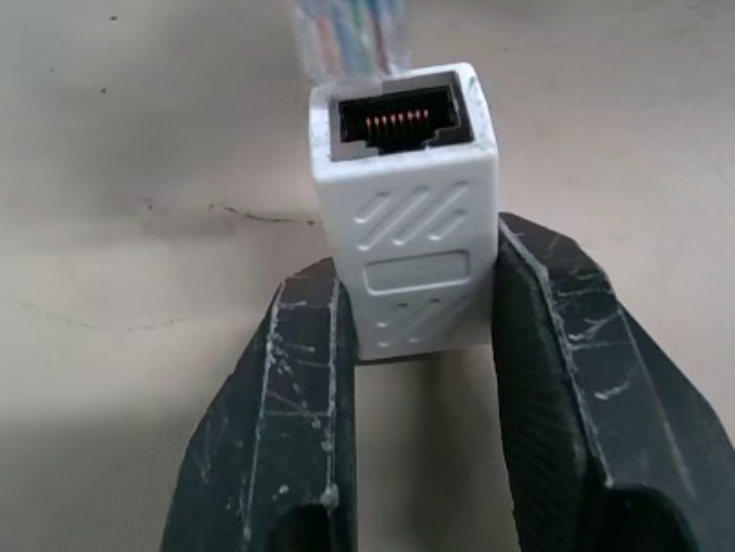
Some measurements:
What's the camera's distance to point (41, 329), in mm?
102 mm
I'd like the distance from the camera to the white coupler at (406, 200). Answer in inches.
3.1 in
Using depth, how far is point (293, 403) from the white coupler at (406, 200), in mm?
26 mm
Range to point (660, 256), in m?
0.104 m
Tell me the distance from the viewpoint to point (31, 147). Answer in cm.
12.1 cm
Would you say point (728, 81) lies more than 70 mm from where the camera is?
yes
